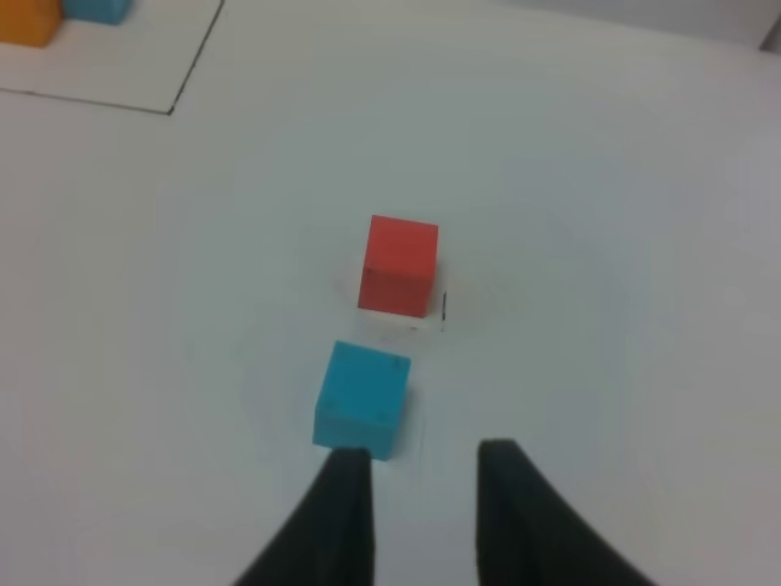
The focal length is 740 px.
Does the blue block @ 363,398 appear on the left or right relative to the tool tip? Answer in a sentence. The blue block @ 363,398 is positioned to the gripper's left.
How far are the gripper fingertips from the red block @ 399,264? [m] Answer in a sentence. The gap between the jaw tips and the red block @ 399,264 is about 0.291 metres.
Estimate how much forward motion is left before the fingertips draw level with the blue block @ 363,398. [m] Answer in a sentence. The blue block @ 363,398 lies ahead of the gripper tips, along the gripper axis, by 0.213 metres.
